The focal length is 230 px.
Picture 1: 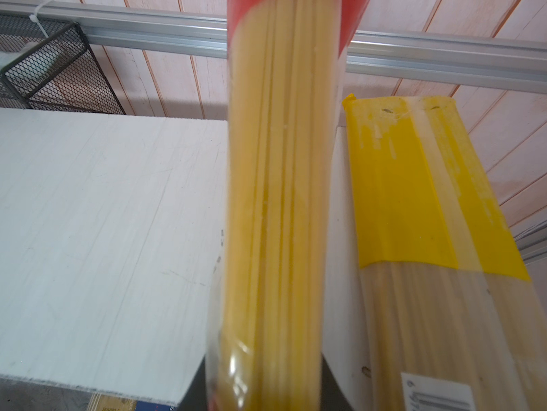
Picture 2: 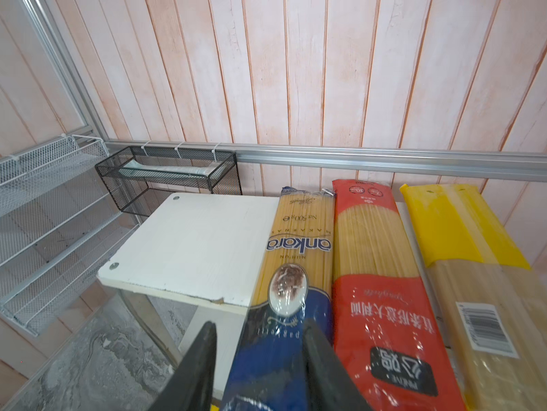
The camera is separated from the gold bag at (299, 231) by 11 inches.
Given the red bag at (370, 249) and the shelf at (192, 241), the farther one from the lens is the shelf.
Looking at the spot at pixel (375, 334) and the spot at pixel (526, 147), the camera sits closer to the spot at pixel (375, 334).
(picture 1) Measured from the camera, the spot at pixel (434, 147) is 7 inches away.
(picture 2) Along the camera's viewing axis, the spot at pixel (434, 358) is 7 inches out.
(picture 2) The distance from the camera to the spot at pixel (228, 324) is 21 inches.
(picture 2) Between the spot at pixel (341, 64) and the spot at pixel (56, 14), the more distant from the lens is the spot at pixel (56, 14).
